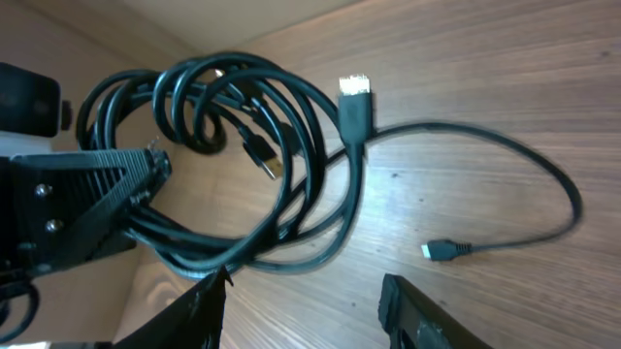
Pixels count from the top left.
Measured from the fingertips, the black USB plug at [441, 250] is 26cm away.
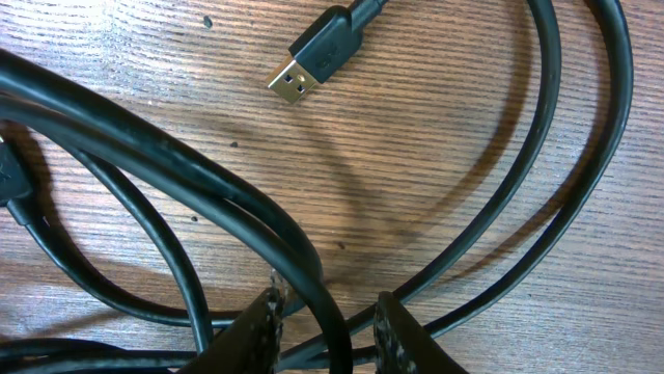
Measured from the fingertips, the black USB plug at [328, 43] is 8cm away.
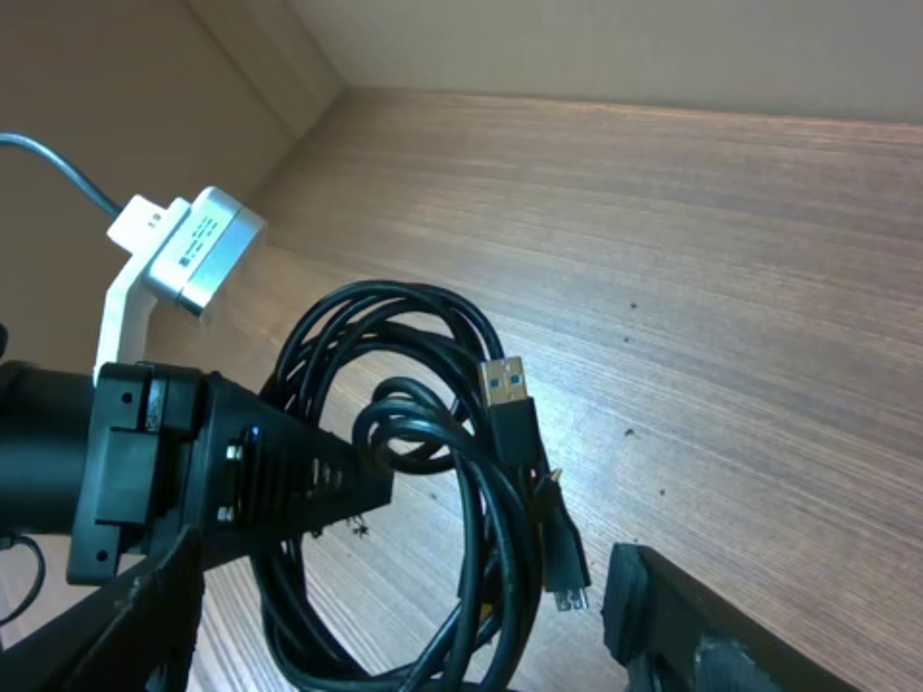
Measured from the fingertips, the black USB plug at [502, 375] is 10cm away.
